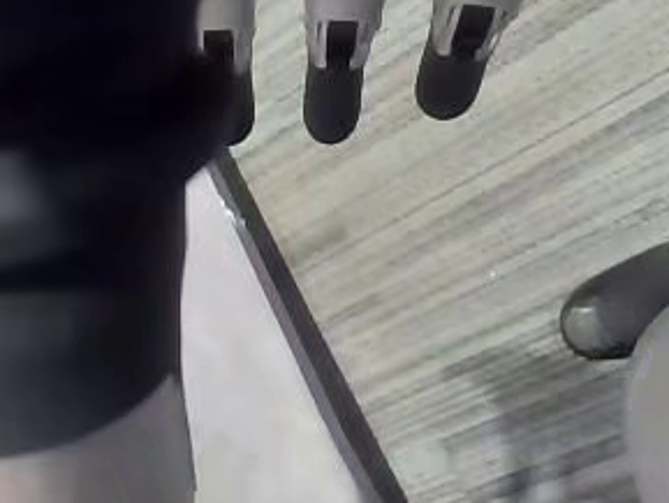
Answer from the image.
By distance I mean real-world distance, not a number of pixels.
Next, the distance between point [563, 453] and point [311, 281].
They're about 27.9 centimeters apart.

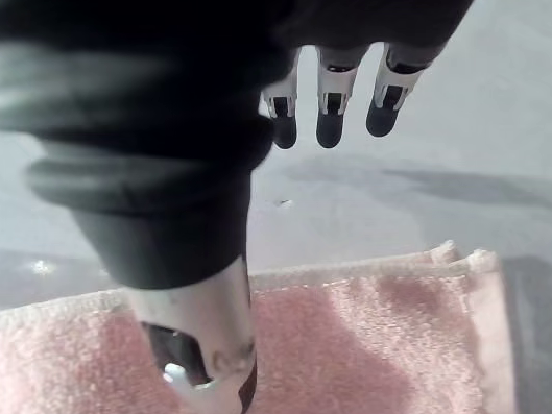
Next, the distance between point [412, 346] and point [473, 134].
They're about 16.7 centimeters apart.

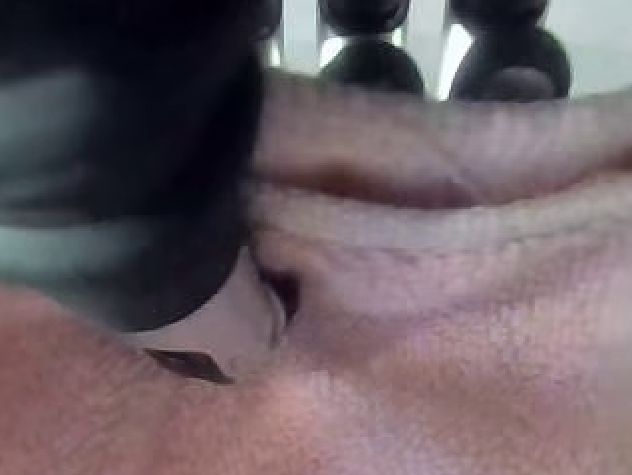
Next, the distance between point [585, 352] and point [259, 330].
They're about 9.4 centimeters apart.

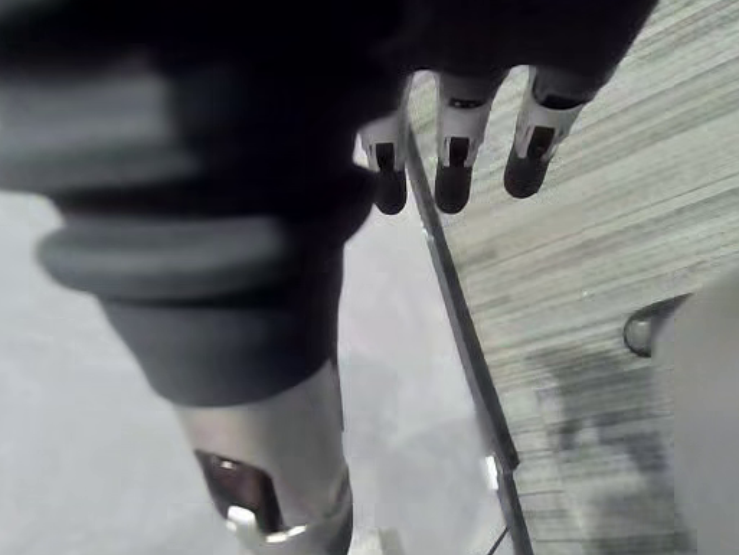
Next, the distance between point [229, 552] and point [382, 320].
They're about 30.2 centimeters apart.

